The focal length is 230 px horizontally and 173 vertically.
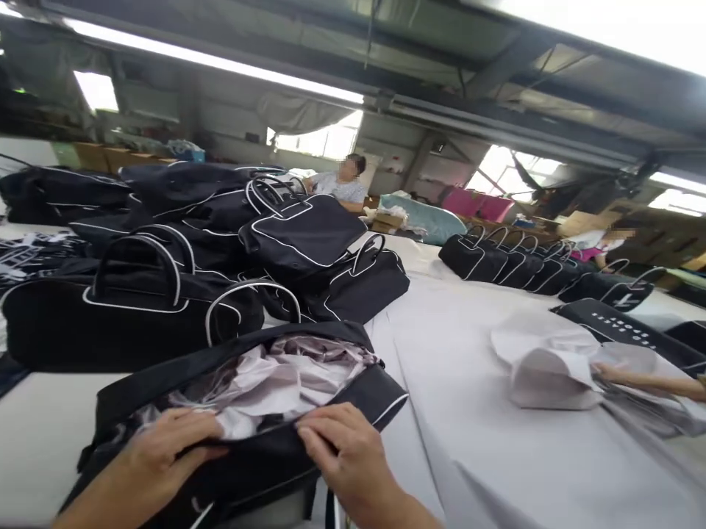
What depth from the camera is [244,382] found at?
12.65 inches

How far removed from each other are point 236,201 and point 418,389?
919mm

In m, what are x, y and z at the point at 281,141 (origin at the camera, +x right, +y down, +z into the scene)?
(-1.997, -4.580, 6.431)

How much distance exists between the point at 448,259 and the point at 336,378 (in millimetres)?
1467

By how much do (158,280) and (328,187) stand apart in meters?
1.366

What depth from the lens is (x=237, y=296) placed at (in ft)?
2.316

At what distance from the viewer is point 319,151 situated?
257.45 inches

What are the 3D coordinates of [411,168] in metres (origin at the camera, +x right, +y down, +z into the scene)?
(1.933, -4.150, 7.398)

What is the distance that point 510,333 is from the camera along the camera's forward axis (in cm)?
91.5

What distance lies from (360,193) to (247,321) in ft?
4.954

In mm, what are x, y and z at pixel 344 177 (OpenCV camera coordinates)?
(-60, -850, 1681)

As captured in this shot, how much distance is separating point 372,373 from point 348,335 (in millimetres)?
90

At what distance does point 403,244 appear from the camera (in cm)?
198.5

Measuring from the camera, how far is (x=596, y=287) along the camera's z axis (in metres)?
1.435

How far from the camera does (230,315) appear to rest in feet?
1.734

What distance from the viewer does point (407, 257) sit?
67.76 inches

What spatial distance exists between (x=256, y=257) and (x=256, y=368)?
41.5 centimetres

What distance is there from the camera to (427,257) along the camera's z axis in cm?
172.7
